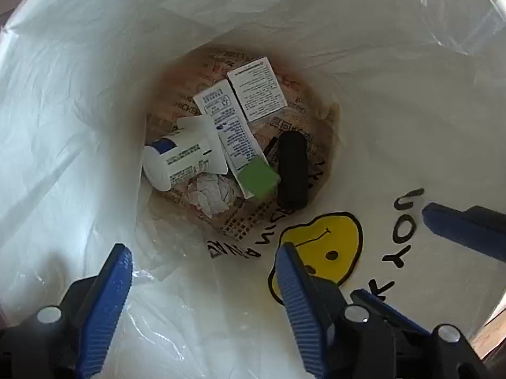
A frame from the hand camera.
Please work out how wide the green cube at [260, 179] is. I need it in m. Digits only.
0.038

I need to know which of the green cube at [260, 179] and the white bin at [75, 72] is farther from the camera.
green cube

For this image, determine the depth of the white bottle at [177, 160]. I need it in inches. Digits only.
12.2

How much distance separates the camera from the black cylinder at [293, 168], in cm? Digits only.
34.7

